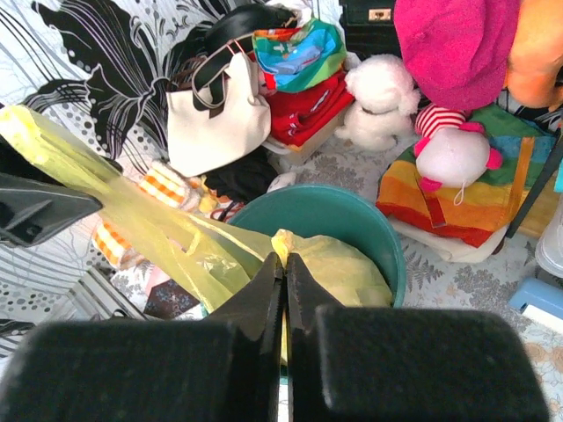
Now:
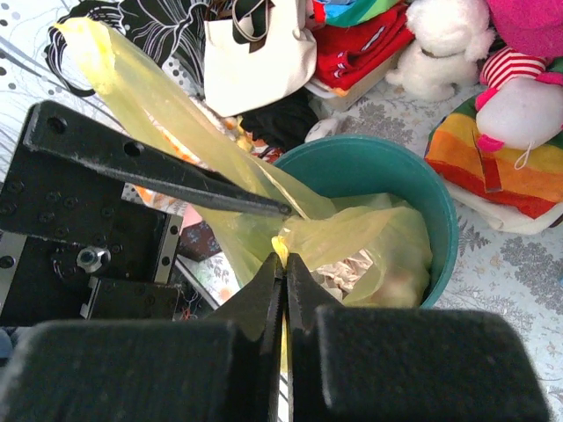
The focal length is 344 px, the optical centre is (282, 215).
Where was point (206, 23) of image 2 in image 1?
[168, 94]
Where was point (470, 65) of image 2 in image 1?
[404, 119]
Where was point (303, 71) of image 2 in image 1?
[260, 132]
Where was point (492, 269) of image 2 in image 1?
[449, 298]
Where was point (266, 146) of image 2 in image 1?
[231, 201]
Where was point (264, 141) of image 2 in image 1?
[228, 197]
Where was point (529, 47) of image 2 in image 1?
[448, 102]
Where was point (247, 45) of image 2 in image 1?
[207, 111]
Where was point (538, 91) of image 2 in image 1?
[463, 138]
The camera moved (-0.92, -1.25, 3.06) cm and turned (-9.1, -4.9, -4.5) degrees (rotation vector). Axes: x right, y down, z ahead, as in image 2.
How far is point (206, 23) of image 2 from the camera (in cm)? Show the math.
In image 1: (168, 94)
Lens distortion: small
With the camera's turn undone = (168, 94) rotated by (9.1, 4.9, 4.5) degrees = (205, 24)
Parallax in x = 205 - 206 = -1 px, too small to triangulate
Depth by eye ~ 74.5 cm
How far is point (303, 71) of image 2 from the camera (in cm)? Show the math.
In image 1: (260, 132)
Lens distortion: small
With the camera's turn undone = (260, 132) rotated by (9.1, 4.9, 4.5) degrees = (298, 71)
Parallax in x = 298 - 303 = -5 px, too small to triangulate
Depth by eye ~ 65.9 cm
